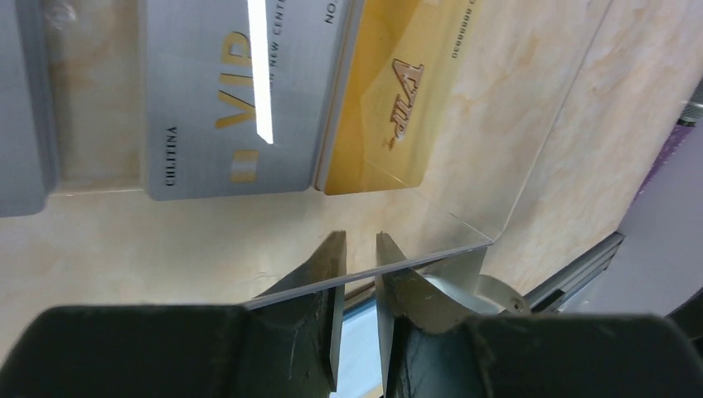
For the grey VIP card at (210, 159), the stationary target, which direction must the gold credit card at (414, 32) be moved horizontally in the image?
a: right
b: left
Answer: b
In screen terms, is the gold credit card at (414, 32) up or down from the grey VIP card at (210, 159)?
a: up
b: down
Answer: a
